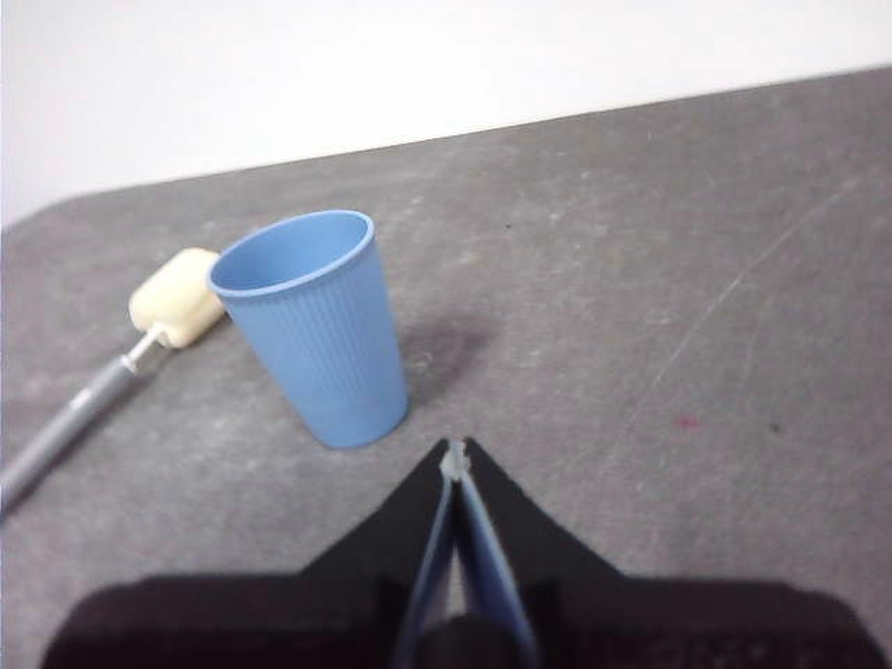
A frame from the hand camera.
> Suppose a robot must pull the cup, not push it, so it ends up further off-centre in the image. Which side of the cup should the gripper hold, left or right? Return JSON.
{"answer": "left"}
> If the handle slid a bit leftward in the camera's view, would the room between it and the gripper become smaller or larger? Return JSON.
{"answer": "larger"}
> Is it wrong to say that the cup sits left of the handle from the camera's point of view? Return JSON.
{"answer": "yes"}
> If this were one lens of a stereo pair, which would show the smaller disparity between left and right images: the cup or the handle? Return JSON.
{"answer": "the handle"}
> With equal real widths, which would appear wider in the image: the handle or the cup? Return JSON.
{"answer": "the cup"}
